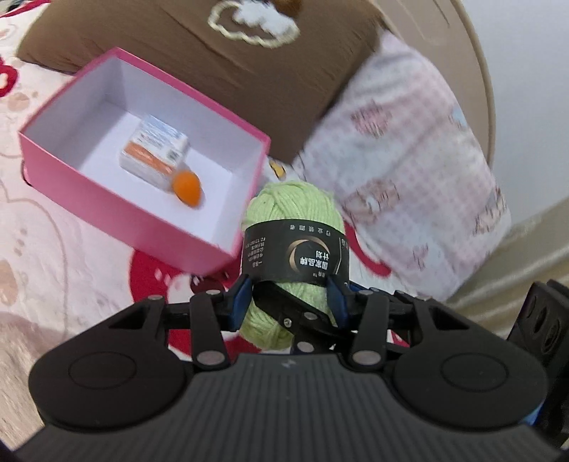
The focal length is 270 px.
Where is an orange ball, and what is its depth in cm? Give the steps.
Location: (187, 187)
Edge pixels: (178, 198), (199, 178)
Span in the image = √((199 - 178)² + (198 - 178)²) = 29 px
Real span ≈ 4.1 cm
Depth = focal length · real span / span in the image = 270 · 4.1 / 29 = 38.2 cm
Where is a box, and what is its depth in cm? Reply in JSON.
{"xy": [121, 210], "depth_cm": 23.5}
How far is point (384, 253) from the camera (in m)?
0.65
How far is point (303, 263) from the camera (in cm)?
13.8
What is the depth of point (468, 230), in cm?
59.9
